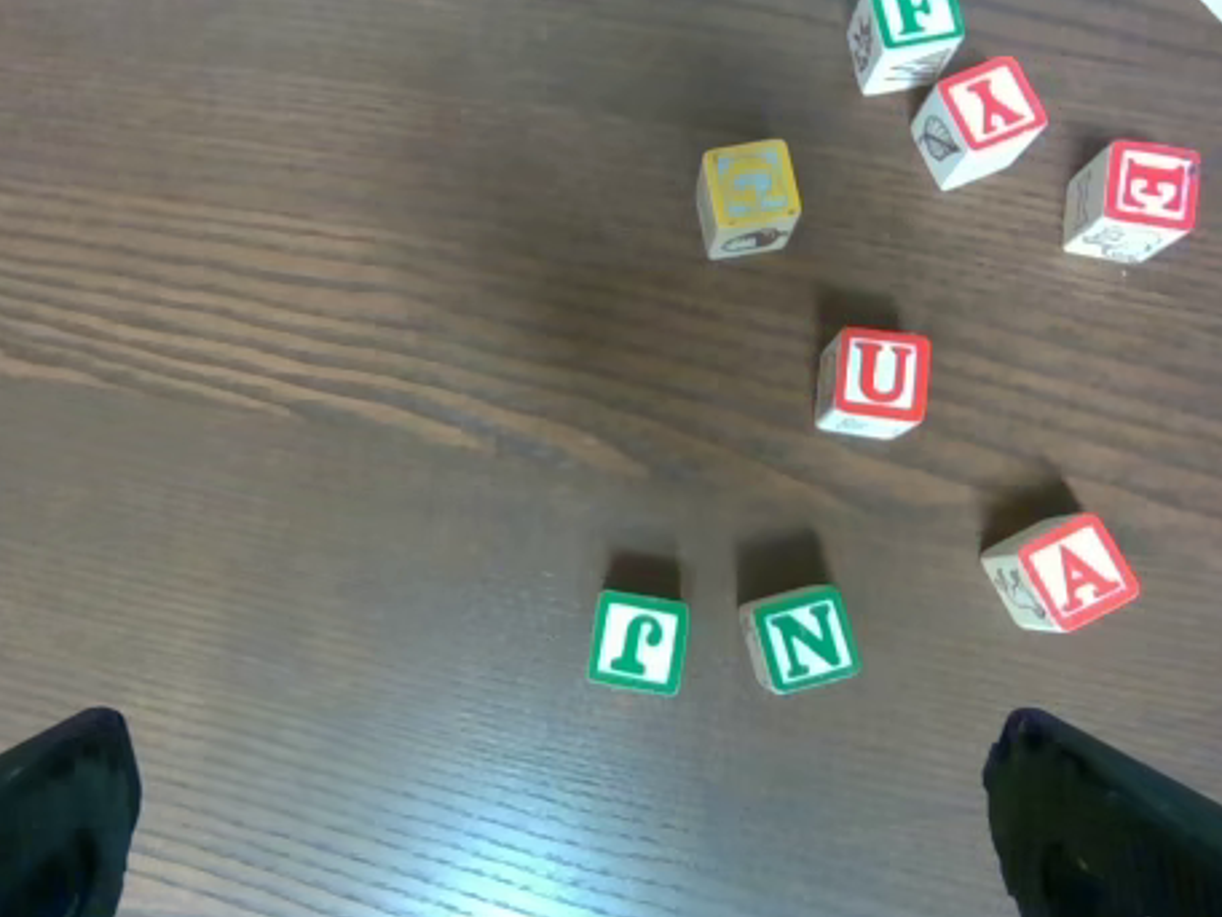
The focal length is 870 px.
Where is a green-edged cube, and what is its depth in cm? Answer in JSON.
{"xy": [639, 623], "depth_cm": 28.6}
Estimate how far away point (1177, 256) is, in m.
0.323
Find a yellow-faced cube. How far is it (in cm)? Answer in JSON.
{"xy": [746, 186], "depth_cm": 30.7}
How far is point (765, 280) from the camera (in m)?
0.333
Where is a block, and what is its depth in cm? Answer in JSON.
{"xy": [907, 22], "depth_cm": 31.5}
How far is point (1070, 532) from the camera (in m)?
0.281
